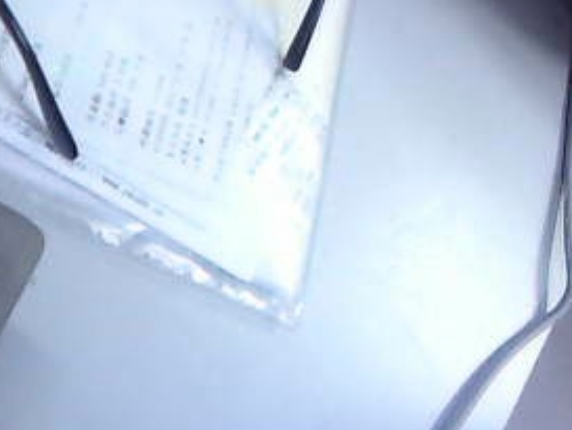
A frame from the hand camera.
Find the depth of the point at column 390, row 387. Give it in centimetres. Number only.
34.8
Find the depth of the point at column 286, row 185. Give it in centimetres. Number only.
34.0
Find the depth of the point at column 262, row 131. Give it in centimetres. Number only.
33.9
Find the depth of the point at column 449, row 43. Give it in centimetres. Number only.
41.6
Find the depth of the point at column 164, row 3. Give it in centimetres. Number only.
32.6
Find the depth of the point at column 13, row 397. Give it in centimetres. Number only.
26.8
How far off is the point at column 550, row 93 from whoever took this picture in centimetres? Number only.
44.5
